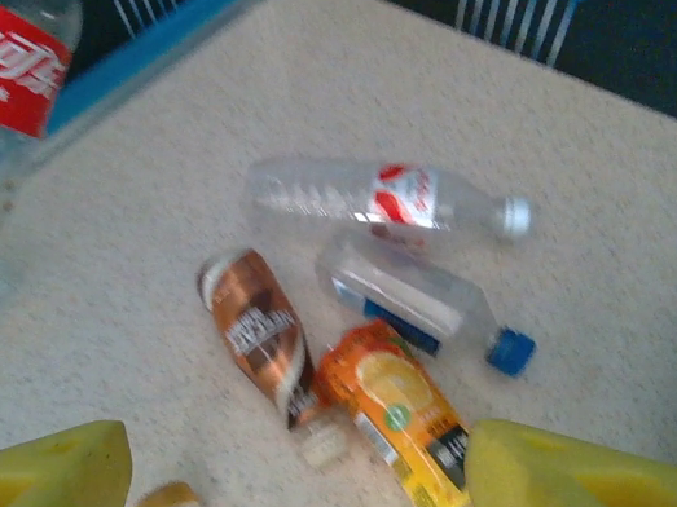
[request] From the camera's view, is it untrue that the brown bottle near column 258, row 330 is not to the left of the white-capped bottle near column 378, row 197?
[reply] Yes
[request] To pass between the brown bottle near column 258, row 330 and the blue-capped bottle near column 417, row 298 without going around either, which side of the brown bottle near column 258, row 330 should the fingers skim past, right or left?
[reply] Right
[request] When the gripper slides sideways to push the white-capped bottle near column 378, row 197, which side of the gripper trails, left or right, from the camera's view?
[reply] Left
[request] In pixel coordinates where y counts downward from the top row, which of the white-capped bottle near column 378, row 197 or the blue-capped bottle near column 417, row 298 has the larger y value?
[reply] The blue-capped bottle
[request] In a left-right flipped copy of this image, is the gripper to the right or left of the orange bottle near column 398, row 414?
[reply] Right
